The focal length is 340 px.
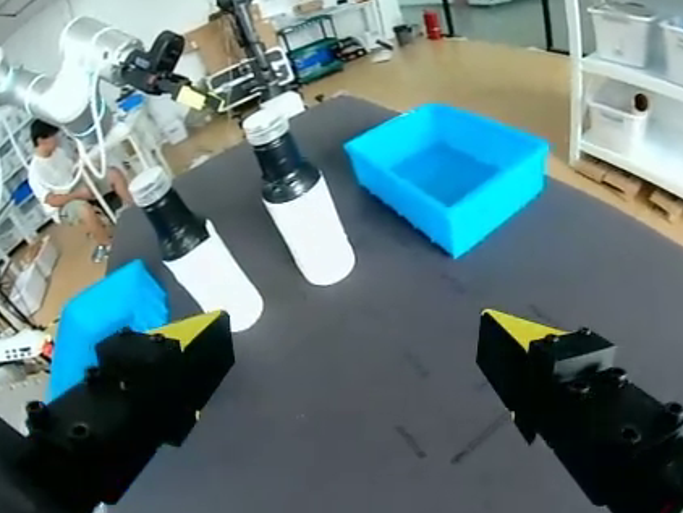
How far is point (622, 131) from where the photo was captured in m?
1.00

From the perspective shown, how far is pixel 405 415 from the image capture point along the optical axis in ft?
0.86

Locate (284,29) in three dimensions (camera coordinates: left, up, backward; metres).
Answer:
(0.742, 2.637, -3.370)

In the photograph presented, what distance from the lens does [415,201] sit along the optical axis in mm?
363

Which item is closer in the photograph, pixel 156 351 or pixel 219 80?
pixel 156 351

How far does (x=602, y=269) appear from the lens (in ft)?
0.90

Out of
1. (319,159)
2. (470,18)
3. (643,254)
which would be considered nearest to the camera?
(643,254)

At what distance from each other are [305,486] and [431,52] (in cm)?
402.2

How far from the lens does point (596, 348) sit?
6.4 centimetres

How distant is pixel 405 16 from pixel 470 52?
1.82 metres

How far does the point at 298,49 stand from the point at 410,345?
4.21 meters

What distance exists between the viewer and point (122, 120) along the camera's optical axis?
2013 mm

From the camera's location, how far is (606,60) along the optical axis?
90.8 cm

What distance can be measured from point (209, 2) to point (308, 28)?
53.02 inches

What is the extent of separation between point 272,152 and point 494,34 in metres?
4.07

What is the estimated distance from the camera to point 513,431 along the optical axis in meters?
0.22

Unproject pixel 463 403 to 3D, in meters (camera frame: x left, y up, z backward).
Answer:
(-0.096, -0.125, -0.251)

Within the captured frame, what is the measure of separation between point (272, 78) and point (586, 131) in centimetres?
224.8

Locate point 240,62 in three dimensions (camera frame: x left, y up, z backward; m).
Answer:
(1.155, 2.061, -3.184)

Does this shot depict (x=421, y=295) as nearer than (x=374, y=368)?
No

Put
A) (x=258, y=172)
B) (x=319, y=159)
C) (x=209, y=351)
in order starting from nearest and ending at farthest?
(x=209, y=351) → (x=319, y=159) → (x=258, y=172)

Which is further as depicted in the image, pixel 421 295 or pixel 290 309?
pixel 290 309

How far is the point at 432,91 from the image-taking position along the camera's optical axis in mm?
2487
